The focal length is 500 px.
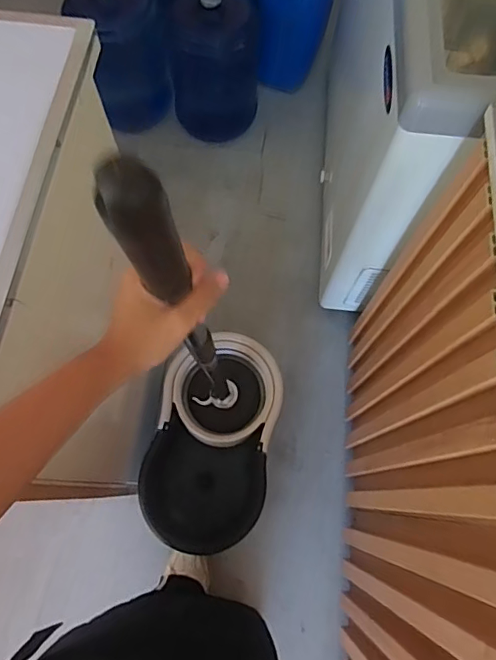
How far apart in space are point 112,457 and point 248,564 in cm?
42.1

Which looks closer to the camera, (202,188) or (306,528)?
(306,528)

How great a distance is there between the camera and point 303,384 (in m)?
1.355

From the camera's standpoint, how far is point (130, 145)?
1.404 m

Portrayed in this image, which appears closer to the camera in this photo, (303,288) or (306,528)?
(306,528)

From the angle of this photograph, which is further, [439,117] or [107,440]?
[107,440]

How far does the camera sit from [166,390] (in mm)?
1139

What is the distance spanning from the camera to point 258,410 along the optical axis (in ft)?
3.777

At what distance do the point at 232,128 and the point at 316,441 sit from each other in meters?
0.955

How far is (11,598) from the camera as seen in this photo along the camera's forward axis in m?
1.227

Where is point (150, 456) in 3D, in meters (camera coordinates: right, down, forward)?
(-0.210, 0.268, 1.102)

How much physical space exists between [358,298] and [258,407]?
0.371 m

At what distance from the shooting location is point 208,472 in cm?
126.1

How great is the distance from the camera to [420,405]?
0.751 metres

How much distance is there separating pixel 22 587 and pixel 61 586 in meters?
0.090

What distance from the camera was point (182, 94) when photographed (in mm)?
1459

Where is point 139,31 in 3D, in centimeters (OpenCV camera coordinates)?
(-28.9, -79.3, 128.2)

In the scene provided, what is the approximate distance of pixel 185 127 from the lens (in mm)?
1539

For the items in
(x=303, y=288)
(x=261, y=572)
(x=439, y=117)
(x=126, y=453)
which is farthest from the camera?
(x=303, y=288)

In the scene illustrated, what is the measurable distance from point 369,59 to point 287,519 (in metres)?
1.070

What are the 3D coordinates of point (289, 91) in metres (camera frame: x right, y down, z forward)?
(0.137, -0.797, 1.625)

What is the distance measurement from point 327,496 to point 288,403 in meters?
0.244

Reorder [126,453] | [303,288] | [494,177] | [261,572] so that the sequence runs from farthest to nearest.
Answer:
[303,288], [261,572], [126,453], [494,177]
